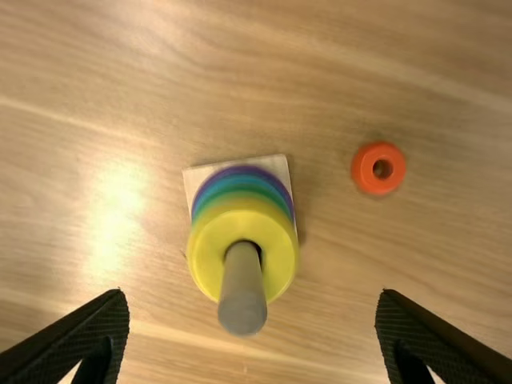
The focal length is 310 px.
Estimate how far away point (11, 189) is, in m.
0.261
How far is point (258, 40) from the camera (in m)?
0.253
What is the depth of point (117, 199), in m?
0.265
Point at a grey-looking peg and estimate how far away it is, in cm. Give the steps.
Pixel: (242, 292)
Opposite edges: (222, 288), (263, 288)
Span in the image = 263 − 222 = 41 px
Actual span ≈ 1.3 cm
Depth = focal length × actual span ÷ span in the image = 310 × 1.3 ÷ 41 = 9.8 cm
